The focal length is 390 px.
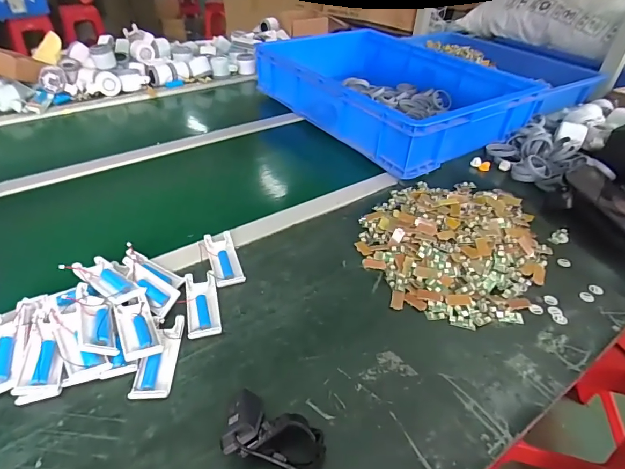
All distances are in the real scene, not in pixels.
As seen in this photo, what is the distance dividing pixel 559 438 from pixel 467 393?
1.063 meters

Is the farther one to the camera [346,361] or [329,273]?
[329,273]

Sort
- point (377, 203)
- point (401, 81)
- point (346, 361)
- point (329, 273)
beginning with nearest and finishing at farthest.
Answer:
point (346, 361)
point (329, 273)
point (377, 203)
point (401, 81)

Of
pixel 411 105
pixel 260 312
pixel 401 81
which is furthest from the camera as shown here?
pixel 401 81

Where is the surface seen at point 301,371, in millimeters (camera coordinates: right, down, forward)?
(-12, 154, 440)

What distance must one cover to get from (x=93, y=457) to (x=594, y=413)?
50.81 inches

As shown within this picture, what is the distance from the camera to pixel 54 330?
42.5 centimetres

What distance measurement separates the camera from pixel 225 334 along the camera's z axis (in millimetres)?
472

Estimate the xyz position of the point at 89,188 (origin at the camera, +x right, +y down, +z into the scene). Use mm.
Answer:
(-770, -158, 1320)

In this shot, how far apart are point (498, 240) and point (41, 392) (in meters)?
0.619

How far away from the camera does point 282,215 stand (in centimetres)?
65.8

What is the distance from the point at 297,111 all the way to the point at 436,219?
50.2cm

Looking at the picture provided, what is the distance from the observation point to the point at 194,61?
1.124m

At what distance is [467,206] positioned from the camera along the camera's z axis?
652 mm

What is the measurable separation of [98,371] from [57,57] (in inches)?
40.24

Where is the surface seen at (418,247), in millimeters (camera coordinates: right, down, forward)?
(157, 20, 587)

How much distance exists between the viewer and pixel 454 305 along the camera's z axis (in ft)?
1.710

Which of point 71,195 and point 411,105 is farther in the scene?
point 71,195

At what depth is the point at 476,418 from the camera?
1.329ft

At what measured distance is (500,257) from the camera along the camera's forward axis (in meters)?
0.572

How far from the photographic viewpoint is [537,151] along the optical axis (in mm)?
827

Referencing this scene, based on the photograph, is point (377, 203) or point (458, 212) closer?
point (458, 212)

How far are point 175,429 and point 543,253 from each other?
1.855 ft
